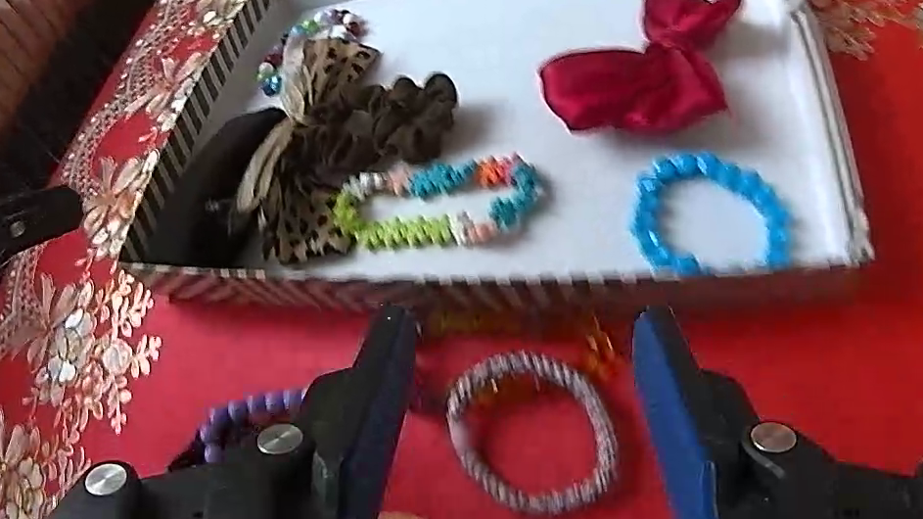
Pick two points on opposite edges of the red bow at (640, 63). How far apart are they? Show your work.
Actual size ≈ 7.5 cm
Edges: (543, 63), (712, 63)
Apparent size = 712 - 543 = 169 px
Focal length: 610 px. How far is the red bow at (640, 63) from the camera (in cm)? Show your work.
Depth = focal length × actual size / apparent size = 610 × 7.5 / 169 = 27.1 cm
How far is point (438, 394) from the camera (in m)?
0.217
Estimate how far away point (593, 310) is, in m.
0.209
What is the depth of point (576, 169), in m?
0.259
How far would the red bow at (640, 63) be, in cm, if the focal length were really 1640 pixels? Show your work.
Depth = focal length × actual size / apparent size = 1640 × 7.5 / 169 = 72.8 cm
